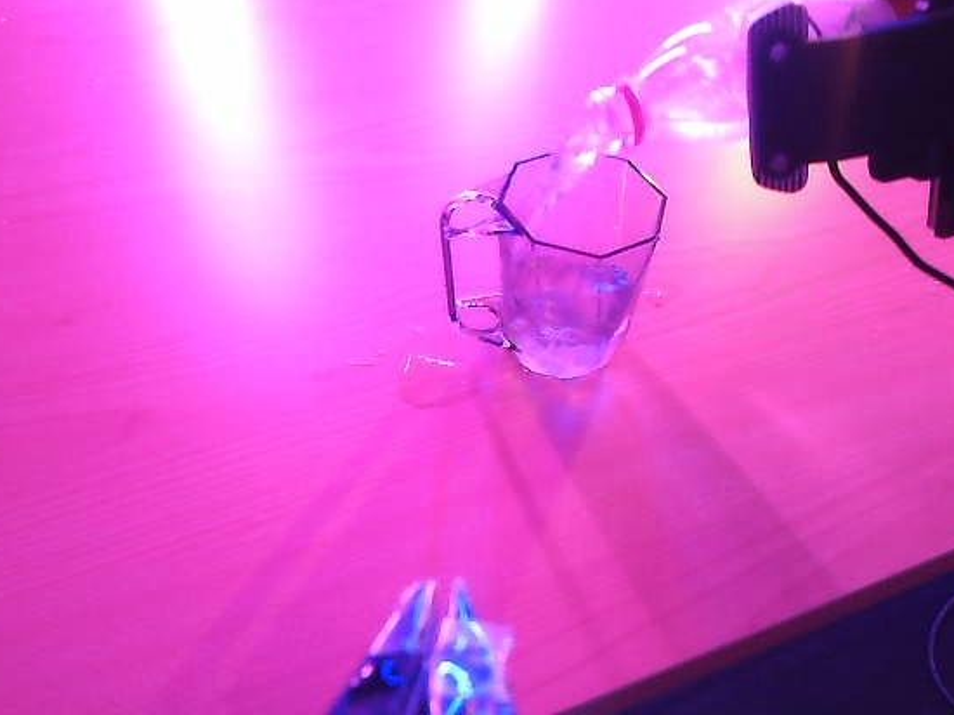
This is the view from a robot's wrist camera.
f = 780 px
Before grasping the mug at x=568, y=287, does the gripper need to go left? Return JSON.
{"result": false}
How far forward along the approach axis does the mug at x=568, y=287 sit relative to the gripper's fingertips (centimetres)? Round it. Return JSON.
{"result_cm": 26}
